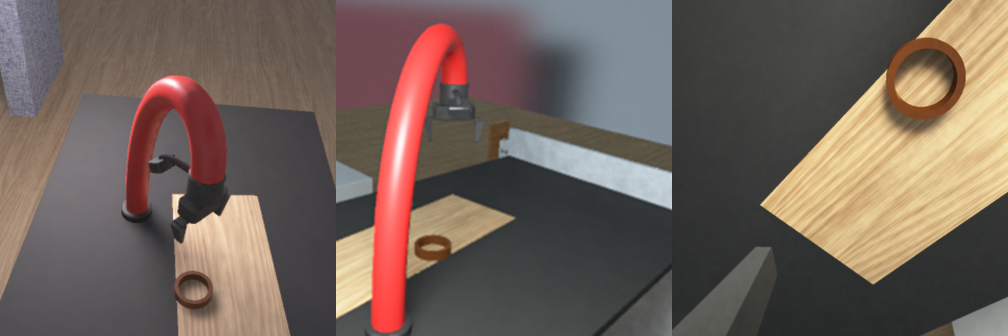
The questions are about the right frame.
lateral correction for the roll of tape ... 8 cm to the right
